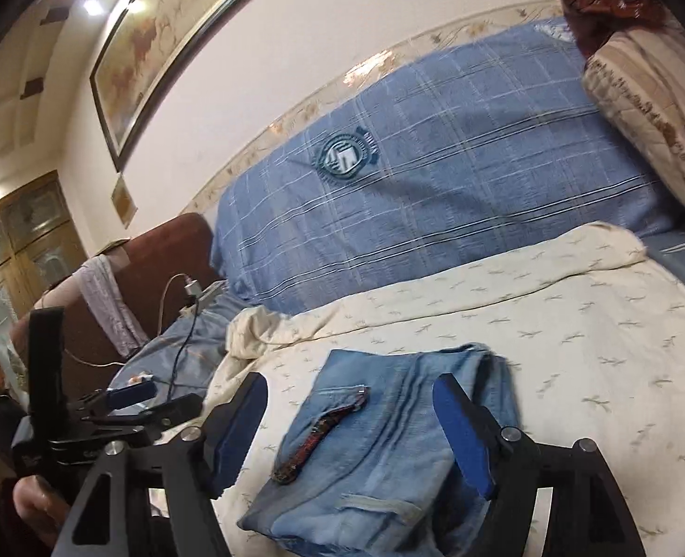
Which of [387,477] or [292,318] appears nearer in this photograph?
[387,477]

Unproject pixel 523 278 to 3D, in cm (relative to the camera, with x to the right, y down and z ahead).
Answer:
(25.1, -0.4, 34.1)

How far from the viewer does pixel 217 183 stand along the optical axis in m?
1.12

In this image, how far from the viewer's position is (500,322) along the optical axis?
0.30m

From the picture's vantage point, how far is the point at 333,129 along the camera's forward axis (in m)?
0.60

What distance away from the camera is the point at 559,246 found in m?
0.34

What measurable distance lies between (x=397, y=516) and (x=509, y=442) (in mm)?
94

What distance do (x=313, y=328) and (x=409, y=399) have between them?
1.284 feet

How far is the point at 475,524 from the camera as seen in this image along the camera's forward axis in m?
0.11

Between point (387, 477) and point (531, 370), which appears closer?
point (387, 477)

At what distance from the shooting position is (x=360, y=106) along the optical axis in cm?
56.3

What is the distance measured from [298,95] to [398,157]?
0.56 metres

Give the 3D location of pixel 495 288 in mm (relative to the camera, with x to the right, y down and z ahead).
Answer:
(217, 11, 367)

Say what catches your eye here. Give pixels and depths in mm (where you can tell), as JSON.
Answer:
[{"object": "gold-framed painting", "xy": [154, 55]}, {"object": "pants", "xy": [387, 455], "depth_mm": 179}]

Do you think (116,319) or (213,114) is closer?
(116,319)

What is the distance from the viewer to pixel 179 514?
0.04 meters

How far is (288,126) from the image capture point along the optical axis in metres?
0.89

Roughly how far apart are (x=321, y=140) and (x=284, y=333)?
45.0 cm
